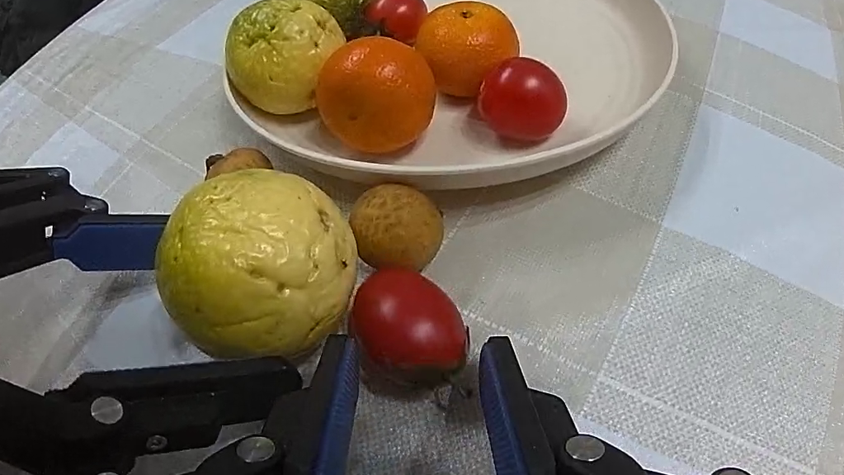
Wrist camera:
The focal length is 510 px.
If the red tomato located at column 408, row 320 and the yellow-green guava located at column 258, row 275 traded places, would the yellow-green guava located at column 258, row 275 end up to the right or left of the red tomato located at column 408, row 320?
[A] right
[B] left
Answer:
A
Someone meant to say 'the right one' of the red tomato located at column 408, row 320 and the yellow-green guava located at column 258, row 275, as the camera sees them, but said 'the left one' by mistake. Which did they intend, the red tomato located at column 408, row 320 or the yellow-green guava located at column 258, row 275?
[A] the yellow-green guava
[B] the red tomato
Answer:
B
